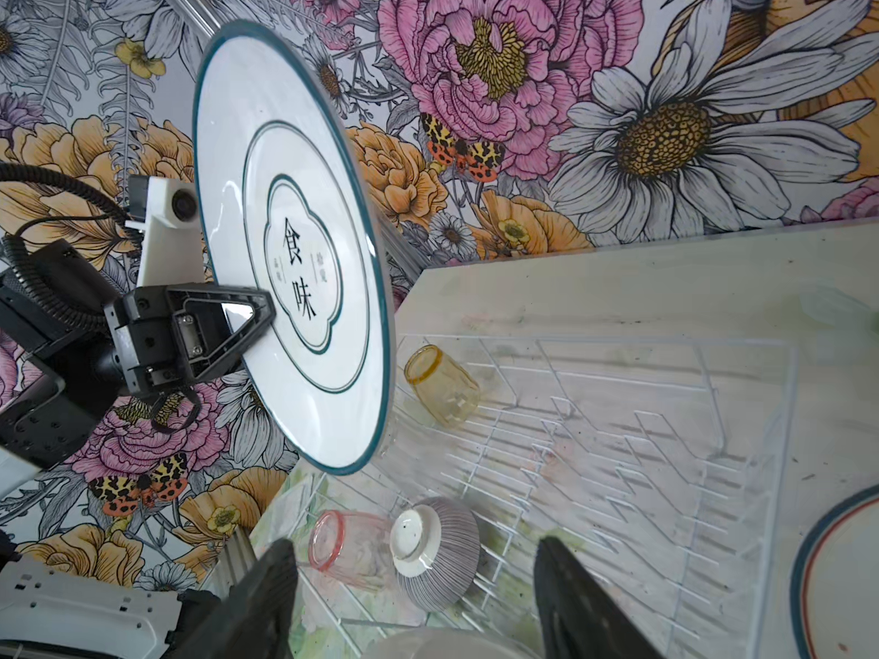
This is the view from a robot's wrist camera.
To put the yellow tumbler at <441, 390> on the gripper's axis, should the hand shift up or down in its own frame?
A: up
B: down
B: down
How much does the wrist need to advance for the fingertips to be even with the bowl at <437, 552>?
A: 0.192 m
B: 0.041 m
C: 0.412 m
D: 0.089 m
A: 0.192 m
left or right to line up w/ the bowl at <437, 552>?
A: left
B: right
B: right
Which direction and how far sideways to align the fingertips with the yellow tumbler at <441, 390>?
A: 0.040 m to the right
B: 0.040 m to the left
A: 0.040 m to the right
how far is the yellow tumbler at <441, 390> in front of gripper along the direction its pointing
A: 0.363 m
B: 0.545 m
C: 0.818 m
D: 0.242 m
A: 0.363 m
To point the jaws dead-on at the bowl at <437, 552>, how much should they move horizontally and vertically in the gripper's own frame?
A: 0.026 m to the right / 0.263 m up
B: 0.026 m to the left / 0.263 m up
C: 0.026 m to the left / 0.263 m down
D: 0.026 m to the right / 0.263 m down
D: 0.026 m to the right / 0.263 m down
